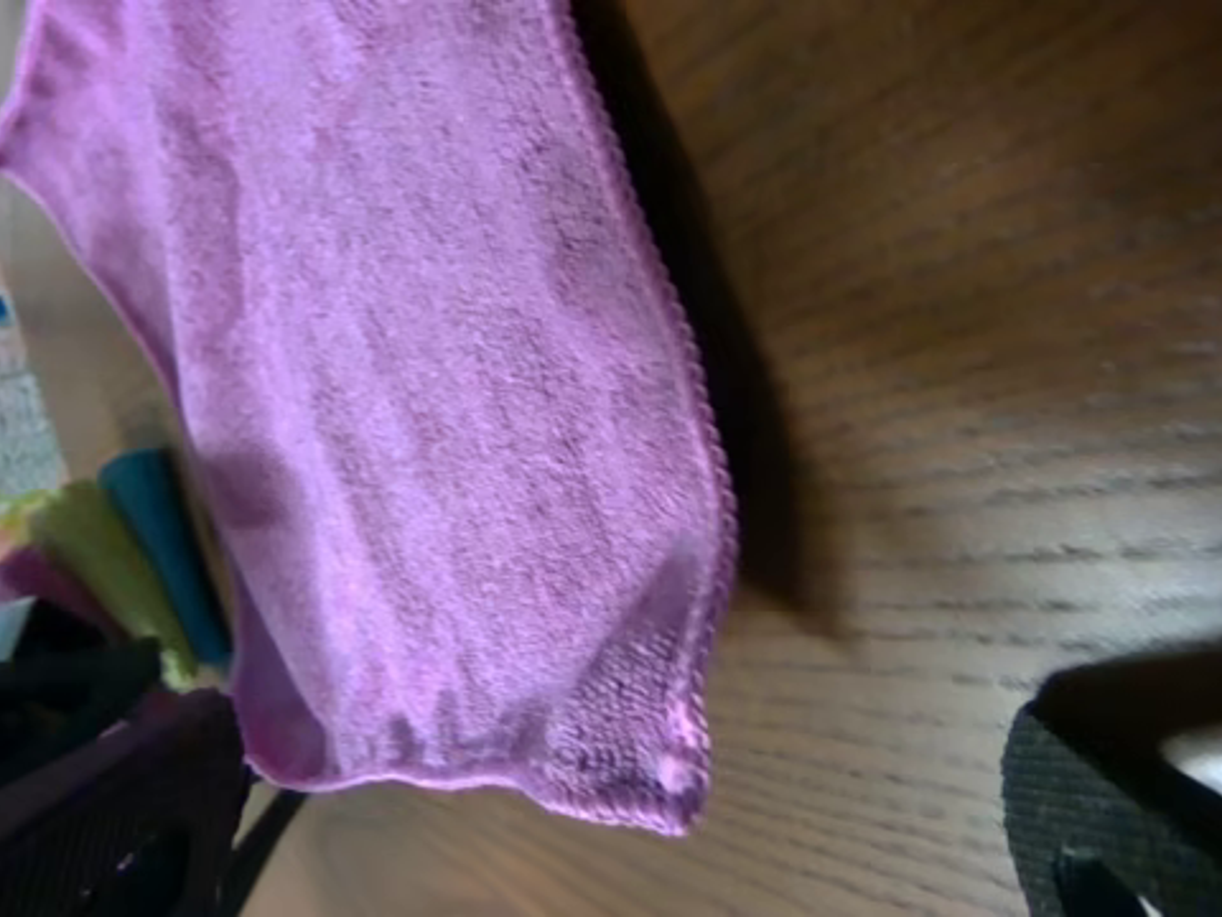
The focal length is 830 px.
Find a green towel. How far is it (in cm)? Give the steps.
Pixel: (85, 543)
Edge pixels: (52, 500), (189, 644)
Apparent size = √((189 - 52)² + (644 - 500)²) = 199 px
True size ≈ 9.6 cm
Depth = focal length · true size / apparent size = 830 · 9.6 / 199 = 40.0 cm
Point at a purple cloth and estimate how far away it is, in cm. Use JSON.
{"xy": [324, 174], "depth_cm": 19.0}
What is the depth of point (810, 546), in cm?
11.3
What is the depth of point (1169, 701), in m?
0.08
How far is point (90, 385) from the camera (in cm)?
56.9
